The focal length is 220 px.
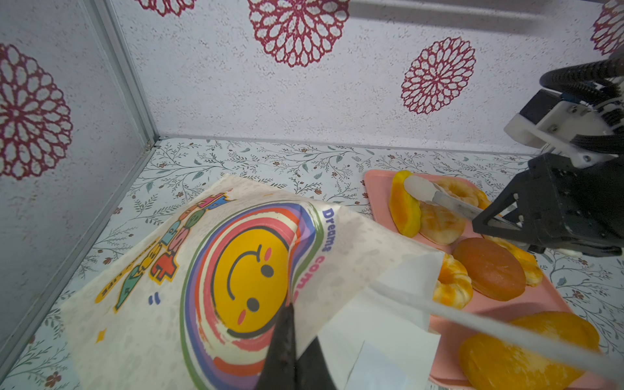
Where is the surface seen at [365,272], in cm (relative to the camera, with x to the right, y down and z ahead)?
(2.9, 3.0, 9.0)

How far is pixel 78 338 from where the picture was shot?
0.149m

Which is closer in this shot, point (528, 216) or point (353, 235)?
point (353, 235)

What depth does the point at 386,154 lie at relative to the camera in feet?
1.963

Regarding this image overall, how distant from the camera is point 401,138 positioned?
0.653 m

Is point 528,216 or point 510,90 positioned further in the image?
point 510,90

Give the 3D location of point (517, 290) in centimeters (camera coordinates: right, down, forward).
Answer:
(33.4, 13.5, 32.6)

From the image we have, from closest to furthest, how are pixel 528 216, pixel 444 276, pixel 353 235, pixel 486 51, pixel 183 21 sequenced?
pixel 353 235, pixel 528 216, pixel 444 276, pixel 183 21, pixel 486 51

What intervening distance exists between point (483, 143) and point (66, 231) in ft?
3.431

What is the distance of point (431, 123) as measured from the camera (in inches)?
24.61

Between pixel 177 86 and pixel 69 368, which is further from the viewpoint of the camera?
pixel 177 86

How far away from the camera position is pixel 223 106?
57.2 cm

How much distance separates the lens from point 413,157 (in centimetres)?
60.2

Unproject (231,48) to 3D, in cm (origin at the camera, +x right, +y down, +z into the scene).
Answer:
(-13.7, -30.1, 48.8)

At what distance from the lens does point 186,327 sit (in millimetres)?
113

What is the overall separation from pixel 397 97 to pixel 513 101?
0.319 meters

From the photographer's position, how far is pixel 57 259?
0.370 m

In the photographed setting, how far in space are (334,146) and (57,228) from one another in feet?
1.944

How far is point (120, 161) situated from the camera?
51.4cm

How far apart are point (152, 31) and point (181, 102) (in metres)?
0.144

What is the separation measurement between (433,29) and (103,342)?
0.689m

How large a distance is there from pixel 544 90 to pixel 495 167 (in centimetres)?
48.0

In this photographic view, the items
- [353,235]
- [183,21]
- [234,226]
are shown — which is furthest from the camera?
[183,21]
